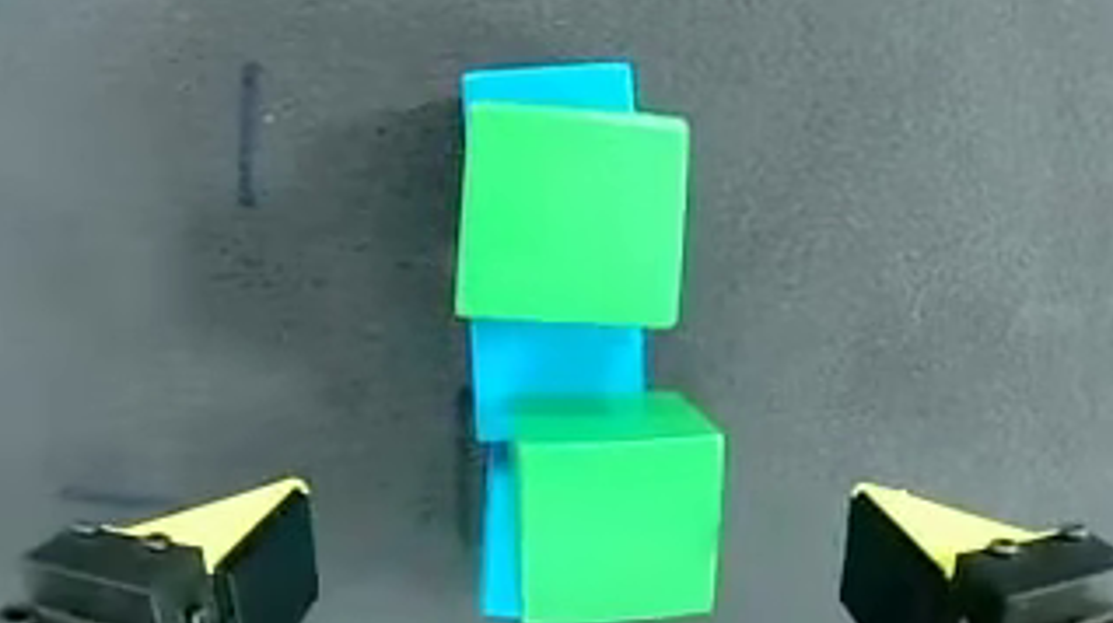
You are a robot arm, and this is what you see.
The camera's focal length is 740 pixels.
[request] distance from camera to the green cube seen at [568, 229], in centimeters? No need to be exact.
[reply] About 10 cm.
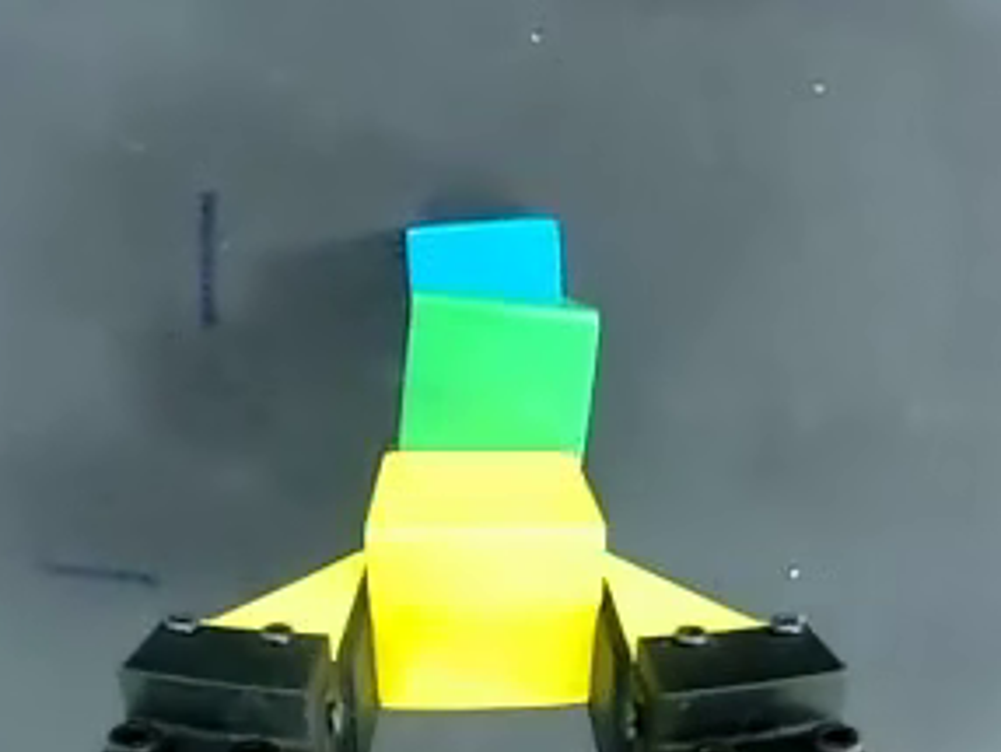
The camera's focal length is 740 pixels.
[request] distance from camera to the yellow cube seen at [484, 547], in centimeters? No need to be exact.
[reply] About 9 cm.
